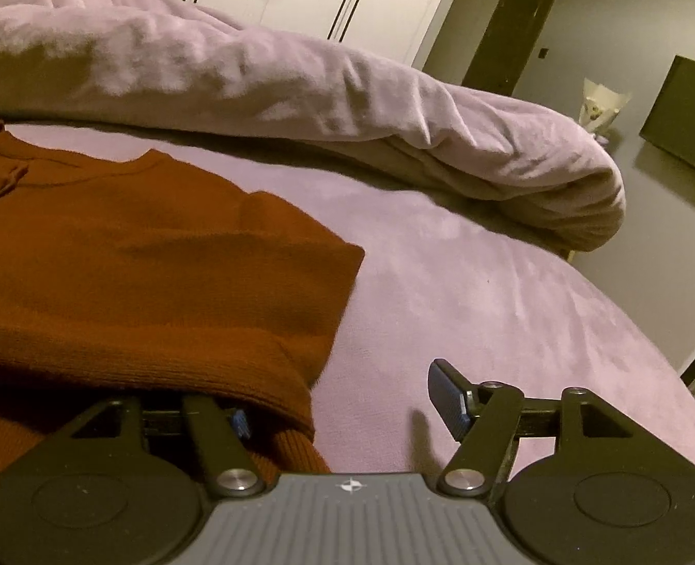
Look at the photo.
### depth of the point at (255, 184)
12.4 inches

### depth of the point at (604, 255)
65.4 inches

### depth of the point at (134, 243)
5.8 inches

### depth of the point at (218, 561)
1.5 inches

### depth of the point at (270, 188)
12.5 inches

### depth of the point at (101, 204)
7.8 inches

